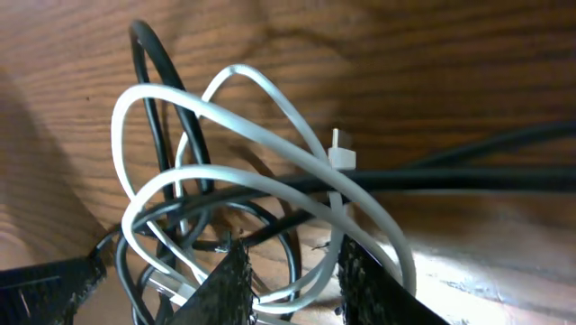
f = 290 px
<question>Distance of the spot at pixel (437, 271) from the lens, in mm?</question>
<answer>99 mm.</answer>
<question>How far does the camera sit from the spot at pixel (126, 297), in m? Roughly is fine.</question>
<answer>0.20 m.</answer>
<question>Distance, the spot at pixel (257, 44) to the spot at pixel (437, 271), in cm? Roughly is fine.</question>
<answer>11 cm.</answer>
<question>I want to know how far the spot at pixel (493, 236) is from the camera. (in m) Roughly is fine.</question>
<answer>0.09 m.</answer>
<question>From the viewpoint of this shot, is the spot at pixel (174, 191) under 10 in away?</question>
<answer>Yes.</answer>
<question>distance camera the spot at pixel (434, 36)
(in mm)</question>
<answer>86 mm.</answer>
